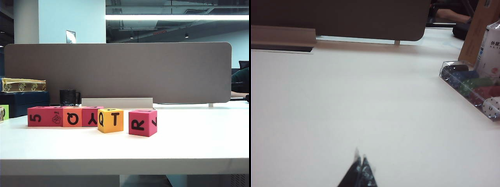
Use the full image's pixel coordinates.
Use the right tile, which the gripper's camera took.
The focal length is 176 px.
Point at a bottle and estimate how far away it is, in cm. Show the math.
Location: (492, 48)
Edges: (487, 25), (487, 76)
Size in the image = 76 - 25 = 51 px
True size ≈ 12.7 cm
Depth = focal length * true size / size in the image = 176 * 12.7 / 51 = 43.8 cm
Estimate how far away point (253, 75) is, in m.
0.443
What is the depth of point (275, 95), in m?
0.383
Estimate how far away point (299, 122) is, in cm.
32.0
